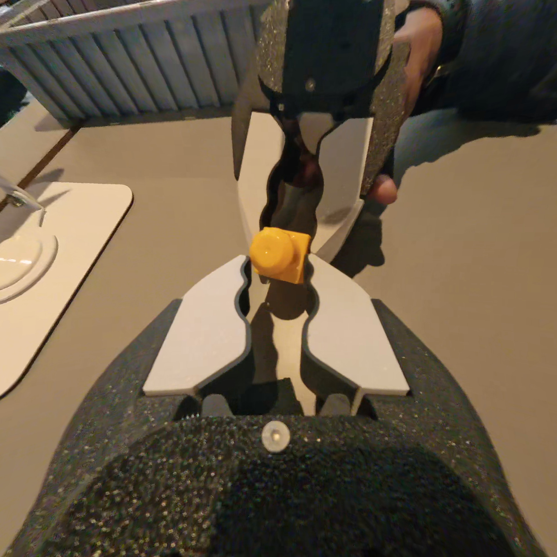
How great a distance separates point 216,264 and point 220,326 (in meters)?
0.130

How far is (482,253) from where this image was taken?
0.566 feet

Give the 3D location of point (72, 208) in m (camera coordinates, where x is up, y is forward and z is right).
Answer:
(0.078, 0.261, -0.230)

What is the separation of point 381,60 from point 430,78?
4.18 inches

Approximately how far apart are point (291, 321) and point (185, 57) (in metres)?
0.336

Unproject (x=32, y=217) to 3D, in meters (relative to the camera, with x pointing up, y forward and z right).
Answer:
(0.067, 0.256, -0.269)

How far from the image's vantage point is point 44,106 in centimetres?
36.0

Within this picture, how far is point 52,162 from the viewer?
1.048 feet

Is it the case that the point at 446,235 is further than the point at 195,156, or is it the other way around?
the point at 195,156

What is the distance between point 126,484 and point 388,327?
7.8cm

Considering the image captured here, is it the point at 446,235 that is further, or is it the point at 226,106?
the point at 226,106

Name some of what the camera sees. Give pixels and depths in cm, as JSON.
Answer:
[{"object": "white board", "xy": [75, 241], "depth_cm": 23.6}, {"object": "grey ribbed bin", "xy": [120, 75], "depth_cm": 30.5}]

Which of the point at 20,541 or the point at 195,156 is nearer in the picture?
the point at 20,541

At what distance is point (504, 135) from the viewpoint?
0.727 ft

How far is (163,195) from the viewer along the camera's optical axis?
25.4 centimetres

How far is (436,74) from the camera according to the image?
0.605 feet

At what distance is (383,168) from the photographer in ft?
0.452

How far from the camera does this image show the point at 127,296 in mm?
201
